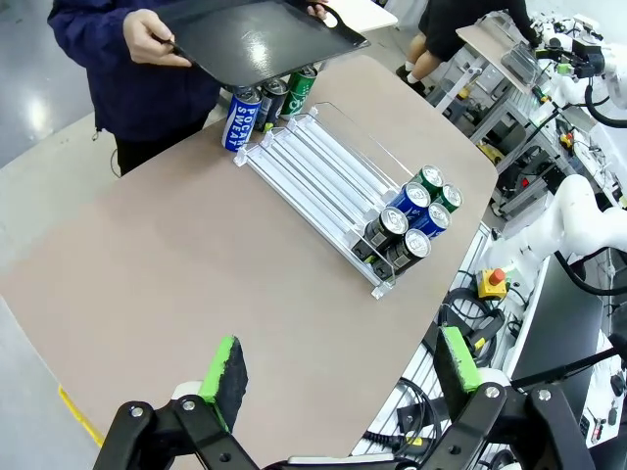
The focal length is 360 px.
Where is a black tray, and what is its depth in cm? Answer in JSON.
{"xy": [247, 43], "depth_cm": 53.5}
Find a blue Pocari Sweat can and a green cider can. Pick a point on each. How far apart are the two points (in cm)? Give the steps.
Blue Pocari Sweat can: pixel (412, 201), depth ≈ 59.1 cm
Green cider can: pixel (301, 80), depth ≈ 66.6 cm
Offset across the image ≈ 32.0 cm
Depth offset = 66.6 - 59.1 = 7.5 cm
Total distance = √(offset across the image² + depth offset²) = √(32.0² + 7.5²) = 32.9 cm
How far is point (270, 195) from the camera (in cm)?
65.6
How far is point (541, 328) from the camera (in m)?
0.873
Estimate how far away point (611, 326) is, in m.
2.530
